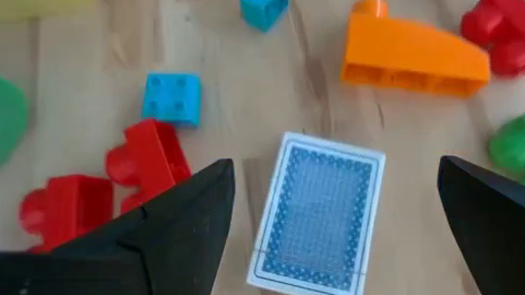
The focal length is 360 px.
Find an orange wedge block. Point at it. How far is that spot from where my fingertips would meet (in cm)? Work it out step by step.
Where the fingertips would meet: at (345, 177), depth ≈ 10.9 cm
Orange wedge block: at (414, 58), depth ≈ 22.9 cm
Ahead = object depth − fingertip depth = 22.9 − 10.9 = 12.0 cm
Right of the fingertips ≈ 5.6 cm
Down from the fingertips ≈ -5.6 cm
Distance = √(ahead² + right² + down²) = √(12.0² + 5.6² + (-5.6)²) = 14.4 cm
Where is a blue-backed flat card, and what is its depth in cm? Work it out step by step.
Position in the image: (319, 217)
Opposite edges: (263, 207), (372, 232)
Apparent span = √((372 − 263)² + (232 − 207)²) = 112 px
True span ≈ 6.6 cm
Distance = focal length × true span / apparent span = 360 × 6.6 / 112 = 21.2 cm
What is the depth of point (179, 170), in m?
0.213
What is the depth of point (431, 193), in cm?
23.5
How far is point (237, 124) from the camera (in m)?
0.243
